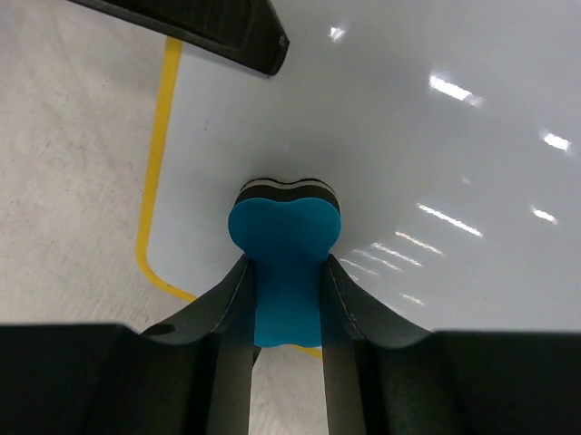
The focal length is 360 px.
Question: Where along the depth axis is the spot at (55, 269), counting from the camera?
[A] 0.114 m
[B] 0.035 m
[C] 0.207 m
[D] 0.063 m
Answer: [C] 0.207 m

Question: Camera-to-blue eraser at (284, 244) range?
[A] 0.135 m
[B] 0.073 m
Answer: [A] 0.135 m

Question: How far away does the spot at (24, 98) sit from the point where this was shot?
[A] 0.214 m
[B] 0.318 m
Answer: [A] 0.214 m

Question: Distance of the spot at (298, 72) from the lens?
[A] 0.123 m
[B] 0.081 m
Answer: [A] 0.123 m

